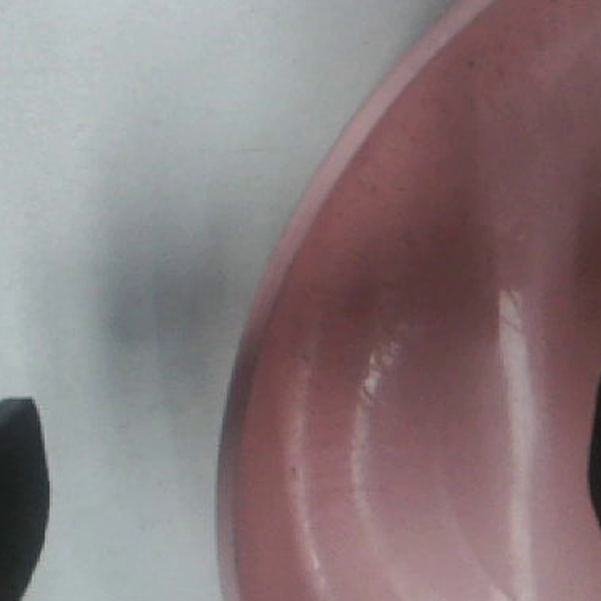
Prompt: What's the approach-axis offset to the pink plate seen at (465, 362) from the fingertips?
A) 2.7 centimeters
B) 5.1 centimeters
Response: A

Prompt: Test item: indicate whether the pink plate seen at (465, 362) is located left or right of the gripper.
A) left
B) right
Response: B

